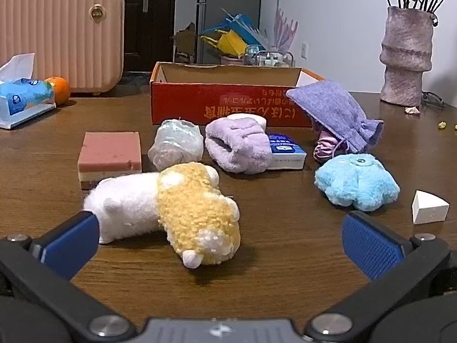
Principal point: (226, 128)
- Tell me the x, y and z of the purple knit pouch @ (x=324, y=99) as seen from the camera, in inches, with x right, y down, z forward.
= (5.6, -1.2, 20.4)
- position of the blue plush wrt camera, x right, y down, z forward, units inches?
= (5.7, 2.5, 15.5)
